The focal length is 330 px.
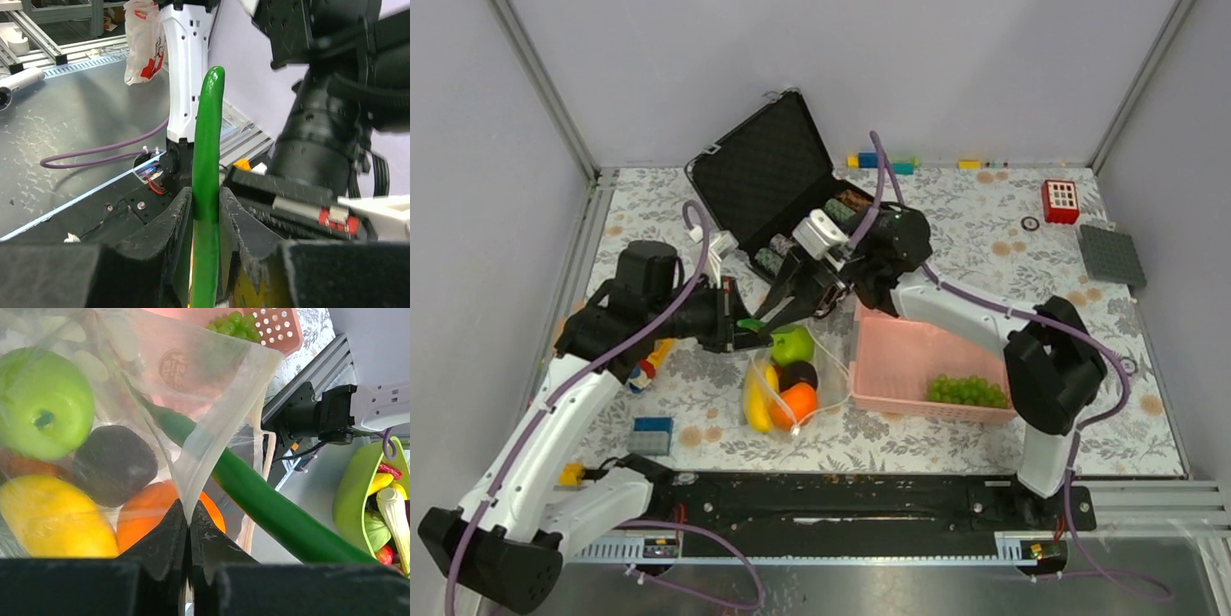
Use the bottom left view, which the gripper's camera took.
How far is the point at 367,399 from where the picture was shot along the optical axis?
466 mm

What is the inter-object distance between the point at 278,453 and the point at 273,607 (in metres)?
0.567

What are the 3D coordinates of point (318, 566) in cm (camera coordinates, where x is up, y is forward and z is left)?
(-1.1, 3.5, -1.2)

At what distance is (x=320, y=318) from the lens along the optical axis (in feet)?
2.291

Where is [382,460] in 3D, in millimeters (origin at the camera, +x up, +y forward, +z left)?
(3, 816, -439)

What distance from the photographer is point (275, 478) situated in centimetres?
59.0

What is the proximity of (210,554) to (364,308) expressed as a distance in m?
0.803

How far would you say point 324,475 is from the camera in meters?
0.715

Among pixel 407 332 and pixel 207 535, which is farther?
pixel 407 332

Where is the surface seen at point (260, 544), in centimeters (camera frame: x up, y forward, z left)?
(-14.2, 56.5, -9.5)

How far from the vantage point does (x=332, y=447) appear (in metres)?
0.735

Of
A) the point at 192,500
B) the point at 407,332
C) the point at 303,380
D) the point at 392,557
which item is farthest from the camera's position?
the point at 392,557

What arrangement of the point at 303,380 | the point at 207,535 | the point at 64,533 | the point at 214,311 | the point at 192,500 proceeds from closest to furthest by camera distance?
the point at 207,535 → the point at 192,500 → the point at 64,533 → the point at 214,311 → the point at 303,380

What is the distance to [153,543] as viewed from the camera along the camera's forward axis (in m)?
0.092

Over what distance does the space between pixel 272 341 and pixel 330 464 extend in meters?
0.333

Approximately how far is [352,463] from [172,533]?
75.3cm

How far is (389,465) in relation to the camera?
802 millimetres

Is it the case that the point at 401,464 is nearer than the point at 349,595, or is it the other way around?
the point at 349,595

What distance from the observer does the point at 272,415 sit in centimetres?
58.1

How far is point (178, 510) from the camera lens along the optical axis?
125 millimetres

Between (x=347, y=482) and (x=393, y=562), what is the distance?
24.0cm
